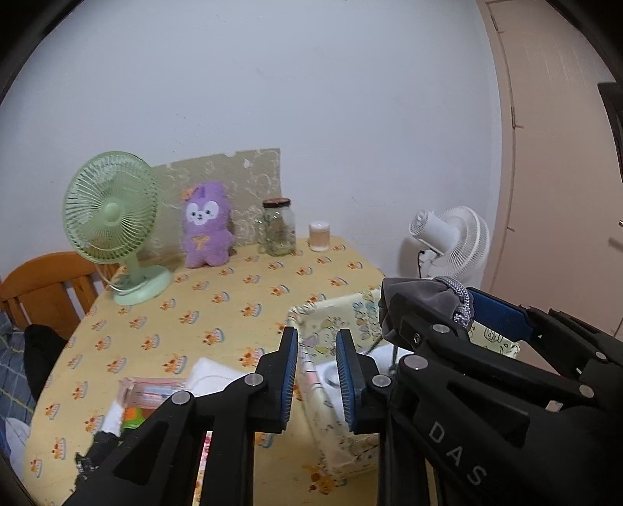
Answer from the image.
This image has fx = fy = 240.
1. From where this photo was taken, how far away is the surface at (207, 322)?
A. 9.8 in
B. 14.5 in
B. 14.5 in
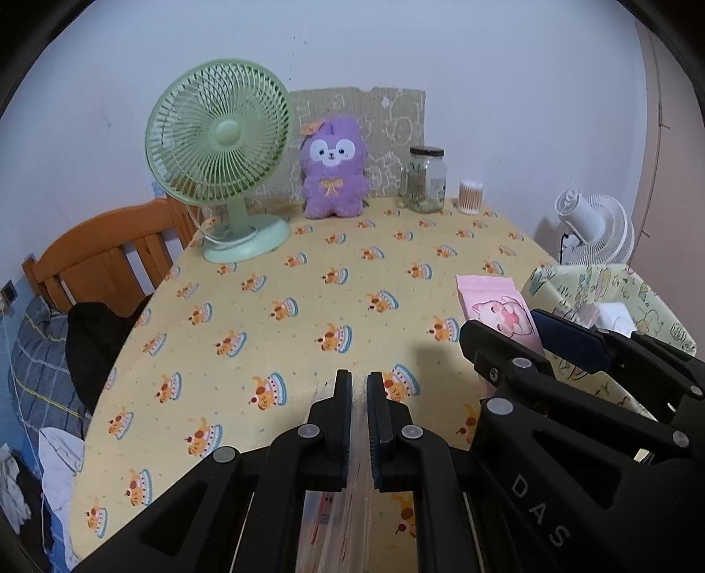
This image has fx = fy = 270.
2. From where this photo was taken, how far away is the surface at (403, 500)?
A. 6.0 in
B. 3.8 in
A. 6.0 in
